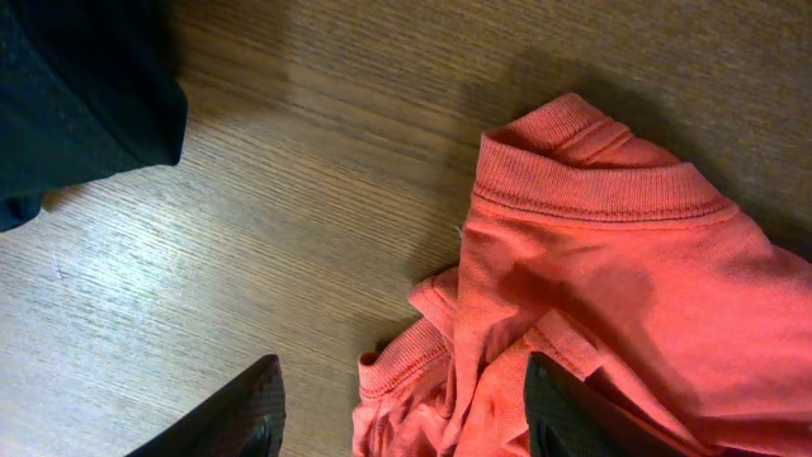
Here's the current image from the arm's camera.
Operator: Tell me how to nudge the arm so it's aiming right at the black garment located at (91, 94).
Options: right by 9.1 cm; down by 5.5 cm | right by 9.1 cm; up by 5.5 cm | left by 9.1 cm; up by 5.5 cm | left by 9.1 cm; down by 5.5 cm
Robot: left by 9.1 cm; up by 5.5 cm
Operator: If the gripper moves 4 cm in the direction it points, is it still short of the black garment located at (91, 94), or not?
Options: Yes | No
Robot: Yes
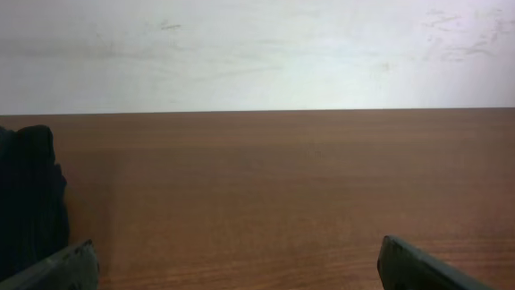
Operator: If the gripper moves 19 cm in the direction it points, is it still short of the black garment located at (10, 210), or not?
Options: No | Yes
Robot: No
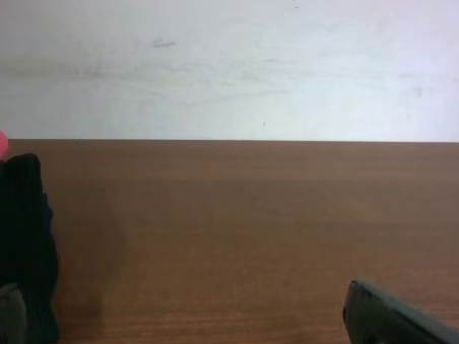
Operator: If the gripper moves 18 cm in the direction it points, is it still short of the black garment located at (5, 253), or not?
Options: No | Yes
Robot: No
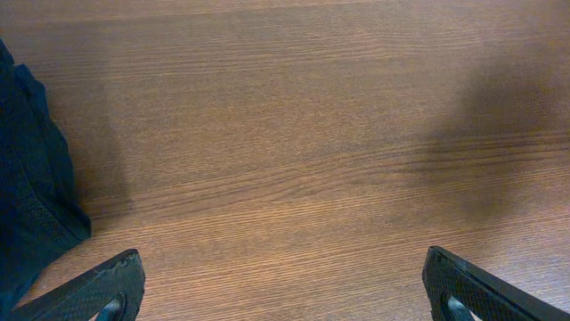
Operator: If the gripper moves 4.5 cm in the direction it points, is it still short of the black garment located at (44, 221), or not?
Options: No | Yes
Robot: Yes
